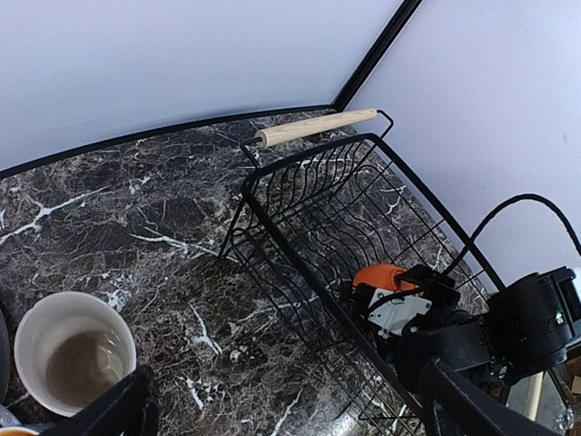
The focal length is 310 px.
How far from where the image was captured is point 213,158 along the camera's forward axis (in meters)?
0.53

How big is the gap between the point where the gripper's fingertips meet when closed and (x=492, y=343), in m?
0.22

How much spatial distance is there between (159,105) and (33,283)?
13.87 inches

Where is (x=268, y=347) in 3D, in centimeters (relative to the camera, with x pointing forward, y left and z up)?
(37.7, 1.9, -16.4)

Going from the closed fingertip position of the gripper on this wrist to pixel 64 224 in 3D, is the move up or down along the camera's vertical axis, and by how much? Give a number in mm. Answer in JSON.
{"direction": "up", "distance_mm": 47}

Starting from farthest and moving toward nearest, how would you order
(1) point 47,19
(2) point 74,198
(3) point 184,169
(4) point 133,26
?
(3) point 184,169
(2) point 74,198
(4) point 133,26
(1) point 47,19

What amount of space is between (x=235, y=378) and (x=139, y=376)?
0.953 ft

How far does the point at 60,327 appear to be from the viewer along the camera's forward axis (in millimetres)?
205

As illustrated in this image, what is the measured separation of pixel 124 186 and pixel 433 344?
430 millimetres

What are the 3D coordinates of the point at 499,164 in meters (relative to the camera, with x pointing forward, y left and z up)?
(0.630, -0.532, 0.133)

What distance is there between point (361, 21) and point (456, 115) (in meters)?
0.33

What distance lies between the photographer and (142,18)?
0.33m

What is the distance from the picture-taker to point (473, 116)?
0.64 m

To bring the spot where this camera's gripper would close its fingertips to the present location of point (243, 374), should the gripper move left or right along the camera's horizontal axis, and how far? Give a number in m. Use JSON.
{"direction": "left", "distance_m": 0.050}

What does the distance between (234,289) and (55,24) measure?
1.364ft

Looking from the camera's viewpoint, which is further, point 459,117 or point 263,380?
point 459,117

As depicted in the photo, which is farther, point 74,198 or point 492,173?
point 492,173

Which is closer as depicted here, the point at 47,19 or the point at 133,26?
the point at 47,19

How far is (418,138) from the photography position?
0.77 metres

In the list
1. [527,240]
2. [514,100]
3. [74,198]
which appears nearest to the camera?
[74,198]

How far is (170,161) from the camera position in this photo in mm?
481

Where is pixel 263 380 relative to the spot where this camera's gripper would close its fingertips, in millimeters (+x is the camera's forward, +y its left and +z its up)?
(256, 26, -144)

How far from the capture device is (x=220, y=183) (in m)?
0.50

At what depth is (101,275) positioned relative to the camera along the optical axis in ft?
1.09

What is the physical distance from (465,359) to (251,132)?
544 millimetres

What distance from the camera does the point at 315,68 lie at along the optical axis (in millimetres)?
687

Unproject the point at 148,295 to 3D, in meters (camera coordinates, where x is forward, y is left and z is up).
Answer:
(0.348, 0.164, -0.093)
